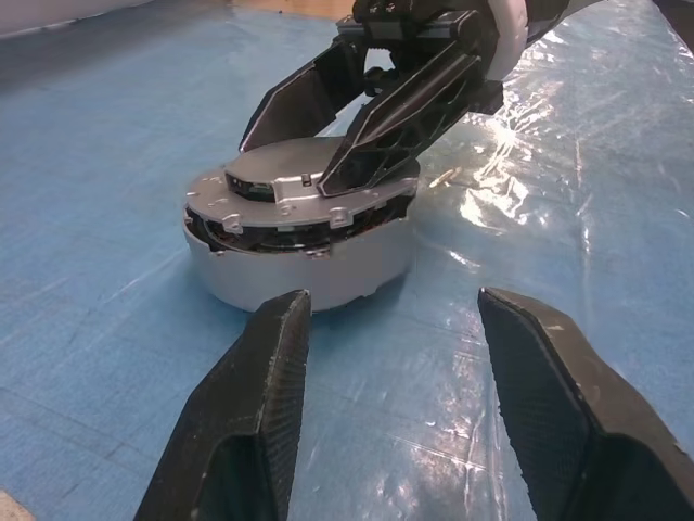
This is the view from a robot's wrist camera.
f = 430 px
From the camera, how far is the motor housing seen at 299,255? Give it in inches. Number only.
Answer:
5.5
The spot at 670,37 or the spot at 172,282: which one is nearer the camera?
Answer:
spot at 172,282
Could you tell me how far apart the motor housing seen at 299,255 and the spot at 377,32 really are? Give it in inches. Number only.
Answer:
4.3
Along the viewing direction, how far away is the spot at 131,413? Give it in inches. Number only.
Answer:
5.4
which one closer to camera, the spot at 452,36 or the spot at 236,428?
Answer:
spot at 236,428
does the camera sit more than 4 inches from the spot at 7,352
True or false?
Answer:
True
What distance is the spot at 377,32 from the camera at? Give it in inches. Number only.
Answer:
7.1
